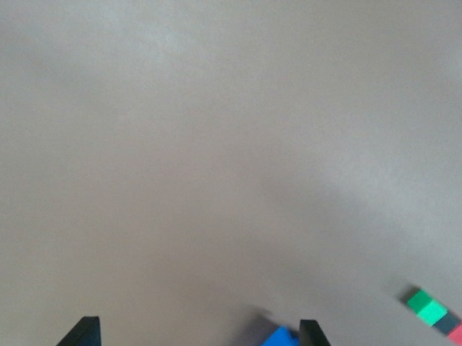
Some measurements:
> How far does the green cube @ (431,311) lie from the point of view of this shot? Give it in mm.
roughly 540mm
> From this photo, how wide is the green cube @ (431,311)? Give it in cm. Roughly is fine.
roughly 3cm
